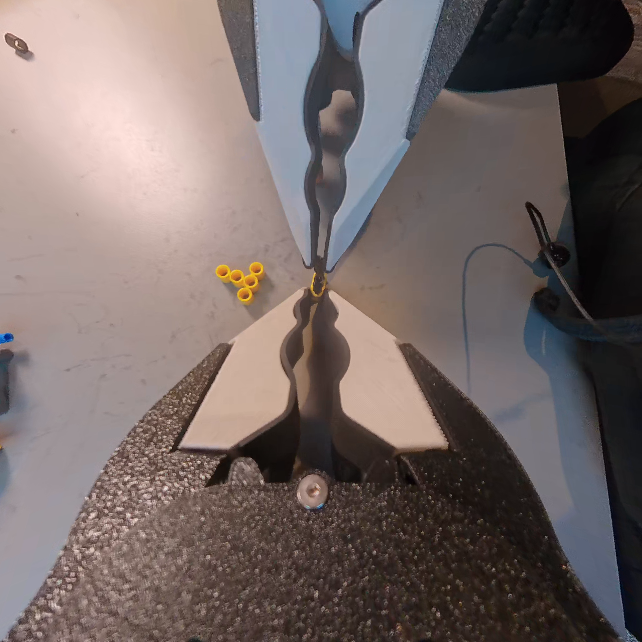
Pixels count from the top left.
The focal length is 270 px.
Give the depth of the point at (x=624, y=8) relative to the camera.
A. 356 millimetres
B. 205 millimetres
B.
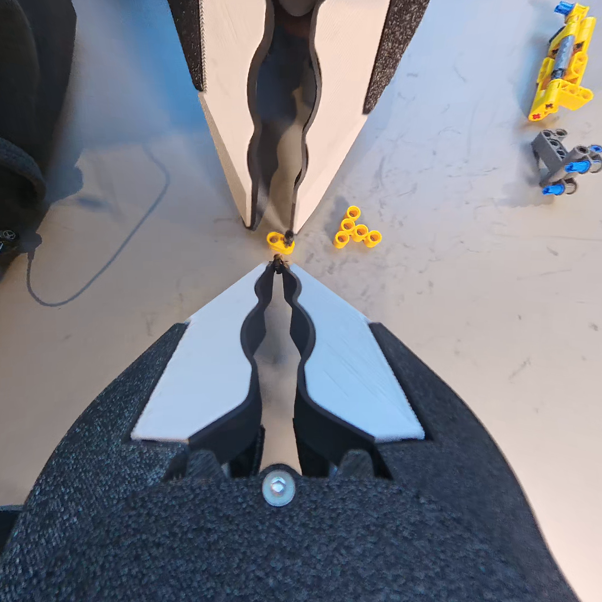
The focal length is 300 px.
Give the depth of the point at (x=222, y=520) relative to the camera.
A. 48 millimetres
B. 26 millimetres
A.
